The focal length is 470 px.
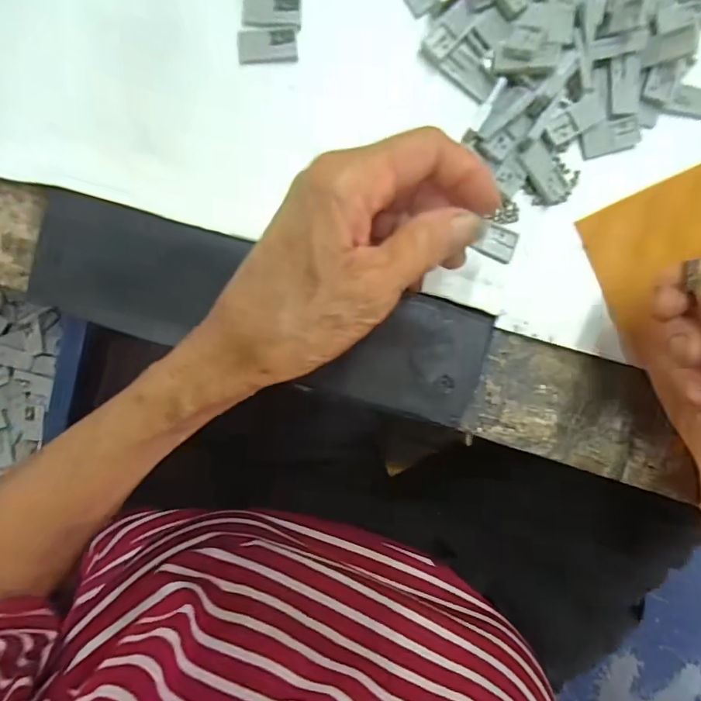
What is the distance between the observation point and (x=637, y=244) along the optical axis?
0.237m

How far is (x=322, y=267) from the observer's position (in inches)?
5.94

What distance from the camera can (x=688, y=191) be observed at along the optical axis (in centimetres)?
23.8

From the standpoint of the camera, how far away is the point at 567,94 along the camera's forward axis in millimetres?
229

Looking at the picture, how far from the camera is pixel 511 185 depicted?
22.6 cm

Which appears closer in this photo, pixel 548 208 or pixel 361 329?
pixel 361 329

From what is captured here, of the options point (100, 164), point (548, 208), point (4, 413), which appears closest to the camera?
point (100, 164)

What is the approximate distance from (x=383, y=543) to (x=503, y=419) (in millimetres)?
109

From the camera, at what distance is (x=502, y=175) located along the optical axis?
226 mm

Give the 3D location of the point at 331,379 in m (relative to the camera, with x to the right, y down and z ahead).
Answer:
(-0.009, 0.014, 0.228)

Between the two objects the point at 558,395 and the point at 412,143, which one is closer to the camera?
the point at 412,143

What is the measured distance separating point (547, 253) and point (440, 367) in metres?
0.080

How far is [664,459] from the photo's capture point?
252 mm

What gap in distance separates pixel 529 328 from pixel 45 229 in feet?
0.767

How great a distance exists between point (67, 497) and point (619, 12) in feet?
1.063

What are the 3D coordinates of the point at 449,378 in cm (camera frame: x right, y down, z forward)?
(4.8, 1.4, 23.0)

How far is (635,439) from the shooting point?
0.821ft

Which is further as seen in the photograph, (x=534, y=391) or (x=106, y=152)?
(x=534, y=391)

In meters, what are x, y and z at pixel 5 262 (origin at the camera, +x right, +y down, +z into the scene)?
(-0.164, -0.042, 0.224)

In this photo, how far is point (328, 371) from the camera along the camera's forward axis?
22.8 centimetres

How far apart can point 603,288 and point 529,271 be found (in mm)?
38

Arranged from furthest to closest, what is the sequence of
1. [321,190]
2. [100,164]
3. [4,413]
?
[4,413], [100,164], [321,190]
